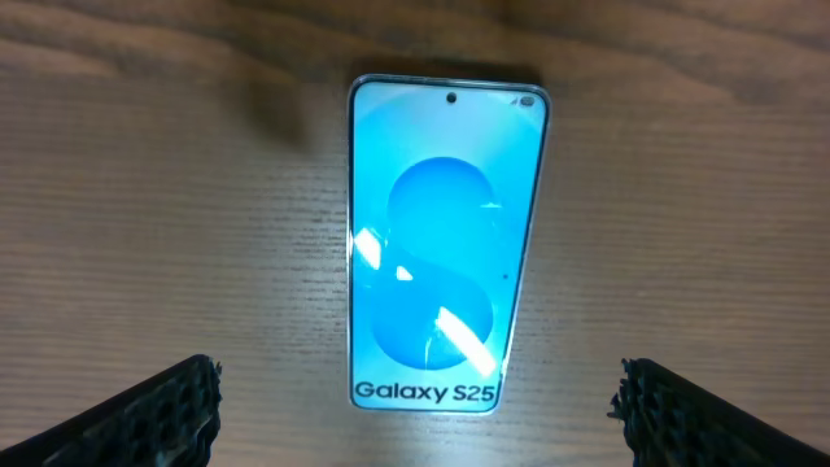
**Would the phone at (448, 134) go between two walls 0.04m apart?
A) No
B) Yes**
A

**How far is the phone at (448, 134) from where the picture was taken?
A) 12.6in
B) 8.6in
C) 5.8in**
C

